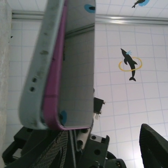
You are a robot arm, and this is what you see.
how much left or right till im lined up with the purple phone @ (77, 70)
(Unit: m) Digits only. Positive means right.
-0.015
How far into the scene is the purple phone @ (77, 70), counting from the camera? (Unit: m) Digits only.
0.081
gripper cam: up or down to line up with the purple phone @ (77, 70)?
up
